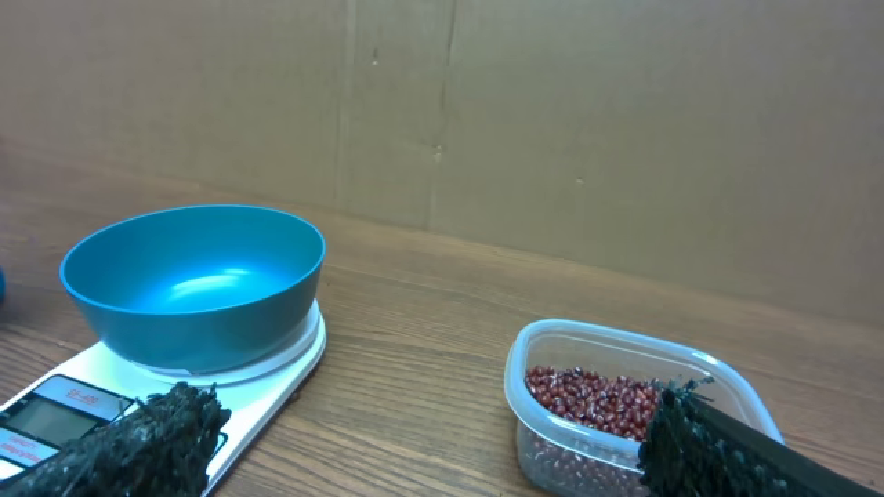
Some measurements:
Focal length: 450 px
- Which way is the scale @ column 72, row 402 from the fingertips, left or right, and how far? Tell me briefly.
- For the scale @ column 72, row 402: 237 millimetres to the left.
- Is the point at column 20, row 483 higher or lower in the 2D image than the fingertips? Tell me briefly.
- In the 2D image, the point at column 20, row 483 appears lower than the fingertips.
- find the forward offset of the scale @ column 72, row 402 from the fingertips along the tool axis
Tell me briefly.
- 145 millimetres forward.
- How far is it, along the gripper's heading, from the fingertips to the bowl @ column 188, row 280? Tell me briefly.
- Roughly 261 millimetres ahead of the tips.
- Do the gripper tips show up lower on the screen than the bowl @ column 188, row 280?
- Yes.
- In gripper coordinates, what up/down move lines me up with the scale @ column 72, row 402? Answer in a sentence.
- The up/down offset of the scale @ column 72, row 402 from the tool axis, in the gripper's own frame, is 139 millimetres down.
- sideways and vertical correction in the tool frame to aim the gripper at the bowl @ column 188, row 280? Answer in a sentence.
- The sideways and vertical offset from the gripper's axis to the bowl @ column 188, row 280 is 215 millimetres to the left and 114 millimetres down.
